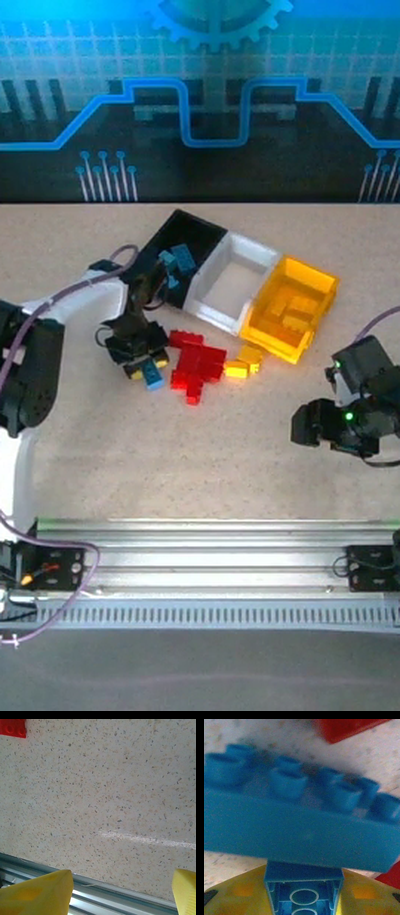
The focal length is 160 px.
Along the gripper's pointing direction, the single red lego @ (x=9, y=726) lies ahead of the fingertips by 159 mm.
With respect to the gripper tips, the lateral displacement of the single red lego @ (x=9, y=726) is 139 mm left.
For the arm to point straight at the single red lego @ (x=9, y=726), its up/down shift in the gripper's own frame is 85 mm up.
